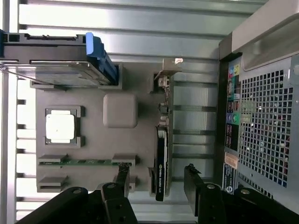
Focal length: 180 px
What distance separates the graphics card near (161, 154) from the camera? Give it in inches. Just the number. 9
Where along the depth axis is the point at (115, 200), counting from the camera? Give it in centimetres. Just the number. 9
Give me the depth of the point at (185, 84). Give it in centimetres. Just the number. 30
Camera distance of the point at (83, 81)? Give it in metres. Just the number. 0.23
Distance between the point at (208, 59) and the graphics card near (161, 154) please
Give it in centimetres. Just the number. 18
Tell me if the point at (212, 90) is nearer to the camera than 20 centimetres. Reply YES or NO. NO.
